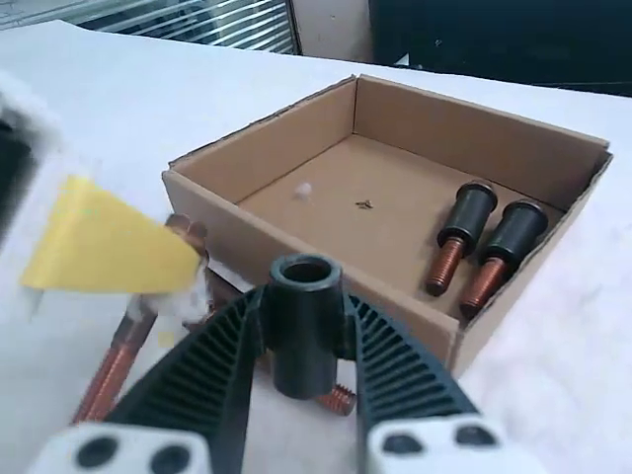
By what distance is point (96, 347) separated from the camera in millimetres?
210

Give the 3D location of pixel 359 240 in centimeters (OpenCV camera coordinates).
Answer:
(2.9, 0.6, 26.1)

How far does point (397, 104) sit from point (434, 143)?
3.7 centimetres

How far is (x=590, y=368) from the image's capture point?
0.18m

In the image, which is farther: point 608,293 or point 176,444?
point 608,293

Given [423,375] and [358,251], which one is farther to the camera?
[358,251]

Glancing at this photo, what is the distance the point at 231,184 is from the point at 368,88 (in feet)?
0.40

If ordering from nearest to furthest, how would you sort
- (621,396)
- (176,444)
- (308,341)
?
(176,444), (308,341), (621,396)

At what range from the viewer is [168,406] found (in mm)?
86

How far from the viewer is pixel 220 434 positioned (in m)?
0.08

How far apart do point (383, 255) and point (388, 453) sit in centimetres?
18.1

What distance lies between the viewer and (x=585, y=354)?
18.5cm

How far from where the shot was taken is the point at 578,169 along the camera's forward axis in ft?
0.79

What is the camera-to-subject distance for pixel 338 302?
11.8 centimetres

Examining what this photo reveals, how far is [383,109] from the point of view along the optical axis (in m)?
0.32

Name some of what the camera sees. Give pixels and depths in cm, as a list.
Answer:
- black sleeve (304, 346): 12.0 cm

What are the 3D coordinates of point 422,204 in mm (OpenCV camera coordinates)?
(70, -16, 280)
